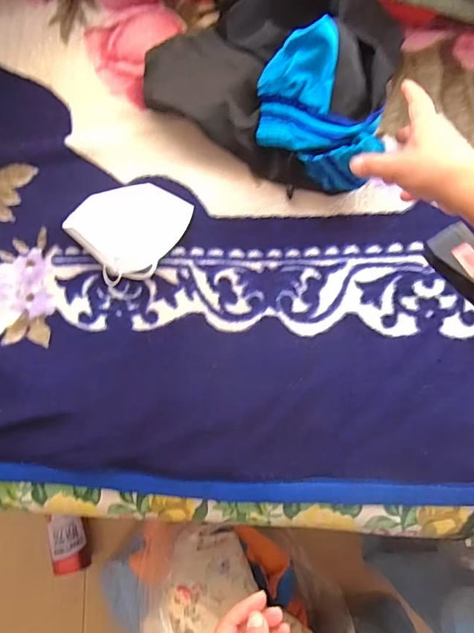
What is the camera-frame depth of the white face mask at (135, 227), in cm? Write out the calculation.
Edges: (104, 276), (192, 205)
True size parallel to the image plane ≈ 13.2 cm
Size in the image = √((192 − 104)² + (276 − 205)²) = 113 px
Focal length ≈ 440 px
Distance = focal length × true size / size in the image = 440 × 13.2 / 113 = 51.4 cm
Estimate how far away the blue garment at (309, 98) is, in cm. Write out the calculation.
Edges: (326, 15), (326, 192)
True size parallel to the image plane ≈ 19.1 cm
Size in the image = 192 − 15 = 177 px
Distance = focal length × true size / size in the image = 440 × 19.1 / 177 = 47.5 cm
